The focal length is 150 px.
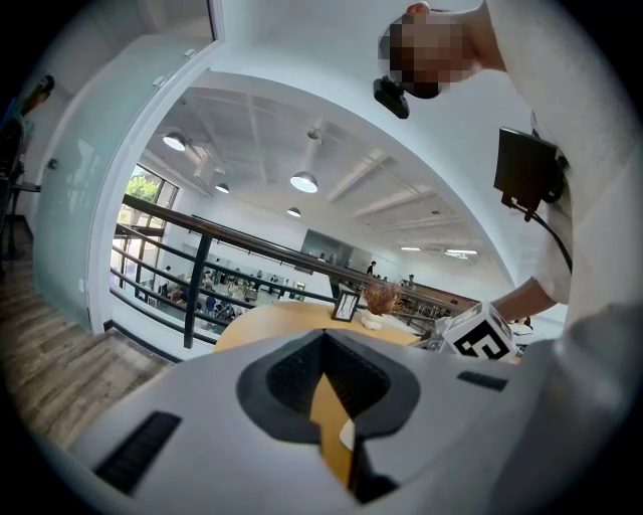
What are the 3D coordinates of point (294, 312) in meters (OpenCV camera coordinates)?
(-0.114, 0.233, 0.619)

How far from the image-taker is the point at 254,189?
17.619 ft

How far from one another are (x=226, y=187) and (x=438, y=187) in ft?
19.619

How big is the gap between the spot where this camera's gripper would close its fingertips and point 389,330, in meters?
0.782

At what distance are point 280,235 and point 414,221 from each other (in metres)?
4.913

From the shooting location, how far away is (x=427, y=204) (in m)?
3.519

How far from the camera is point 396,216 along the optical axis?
16.234 ft

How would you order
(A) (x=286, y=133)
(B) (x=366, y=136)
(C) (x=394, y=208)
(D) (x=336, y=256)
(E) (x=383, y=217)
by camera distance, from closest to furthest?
(B) (x=366, y=136) → (A) (x=286, y=133) → (C) (x=394, y=208) → (E) (x=383, y=217) → (D) (x=336, y=256)

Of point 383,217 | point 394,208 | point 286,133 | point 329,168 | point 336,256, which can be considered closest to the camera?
point 286,133

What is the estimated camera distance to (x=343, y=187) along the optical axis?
15.046ft

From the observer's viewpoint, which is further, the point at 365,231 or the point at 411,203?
the point at 365,231

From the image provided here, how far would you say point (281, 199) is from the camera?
566.8 cm

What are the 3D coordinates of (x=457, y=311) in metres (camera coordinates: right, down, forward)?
(1.619, 0.642, 1.399)

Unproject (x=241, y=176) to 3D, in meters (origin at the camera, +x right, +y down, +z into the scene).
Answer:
(-3.126, -3.170, 5.132)

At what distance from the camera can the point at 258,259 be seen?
572.8 centimetres

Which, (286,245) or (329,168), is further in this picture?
(286,245)

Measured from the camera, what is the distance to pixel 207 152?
2.769m

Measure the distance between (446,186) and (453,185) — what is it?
0.110m

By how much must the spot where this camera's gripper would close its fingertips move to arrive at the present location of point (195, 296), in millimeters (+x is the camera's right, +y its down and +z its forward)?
(-757, 176, 626)

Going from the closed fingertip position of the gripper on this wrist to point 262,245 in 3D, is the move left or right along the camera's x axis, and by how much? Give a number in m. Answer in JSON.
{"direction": "left", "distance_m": 0.345}

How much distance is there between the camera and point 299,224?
236.27 inches

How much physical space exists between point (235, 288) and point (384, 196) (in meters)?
6.602

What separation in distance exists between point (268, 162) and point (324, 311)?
5128mm

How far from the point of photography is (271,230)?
5819 mm

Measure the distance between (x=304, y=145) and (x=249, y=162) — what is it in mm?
2398

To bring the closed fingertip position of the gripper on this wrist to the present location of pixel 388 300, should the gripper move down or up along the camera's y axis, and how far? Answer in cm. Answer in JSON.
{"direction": "down", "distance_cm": 13.7}
